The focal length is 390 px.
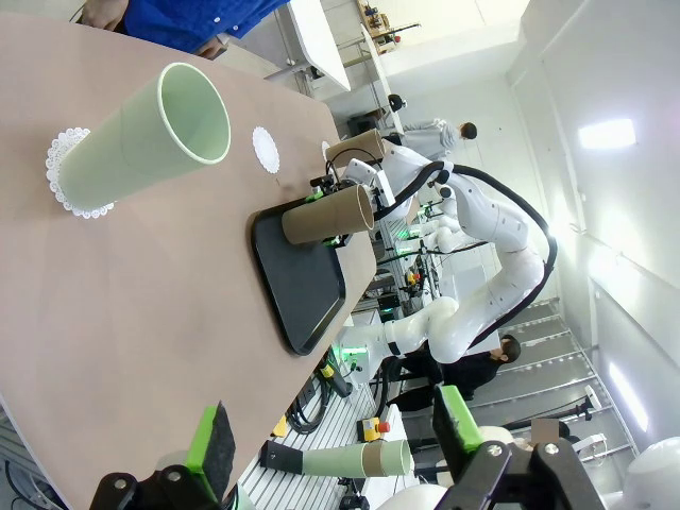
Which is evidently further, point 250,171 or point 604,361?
point 604,361

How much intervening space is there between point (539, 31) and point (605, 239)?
236.6cm

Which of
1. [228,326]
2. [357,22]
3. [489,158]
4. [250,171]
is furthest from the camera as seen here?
[489,158]

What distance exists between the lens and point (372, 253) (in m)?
1.31

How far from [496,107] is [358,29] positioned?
2.02 m

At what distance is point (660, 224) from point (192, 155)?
3247 mm

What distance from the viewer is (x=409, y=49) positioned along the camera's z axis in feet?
12.90

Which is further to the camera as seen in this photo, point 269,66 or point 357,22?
point 357,22

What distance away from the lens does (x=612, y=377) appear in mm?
3149

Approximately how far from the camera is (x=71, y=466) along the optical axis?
0.24 m

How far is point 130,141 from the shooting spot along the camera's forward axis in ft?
0.80

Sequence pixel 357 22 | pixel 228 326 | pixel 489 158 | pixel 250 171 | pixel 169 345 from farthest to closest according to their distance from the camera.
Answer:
pixel 489 158, pixel 357 22, pixel 250 171, pixel 228 326, pixel 169 345

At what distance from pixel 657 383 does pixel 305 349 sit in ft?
11.25

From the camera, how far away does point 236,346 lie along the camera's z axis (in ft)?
1.68

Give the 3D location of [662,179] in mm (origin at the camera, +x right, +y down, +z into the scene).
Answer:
(2416, -618, 2037)

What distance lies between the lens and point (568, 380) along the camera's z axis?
3.38m

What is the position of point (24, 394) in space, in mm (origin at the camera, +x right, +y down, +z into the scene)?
(-243, 104, 220)

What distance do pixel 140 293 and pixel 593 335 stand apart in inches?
179.75

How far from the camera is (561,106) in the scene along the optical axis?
340.6 centimetres

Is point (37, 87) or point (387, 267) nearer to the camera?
point (37, 87)

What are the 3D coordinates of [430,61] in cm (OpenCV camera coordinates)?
(110.5, -229.5, 387.8)

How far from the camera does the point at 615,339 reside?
316.6 cm

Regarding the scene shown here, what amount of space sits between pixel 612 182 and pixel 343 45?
321.1 centimetres
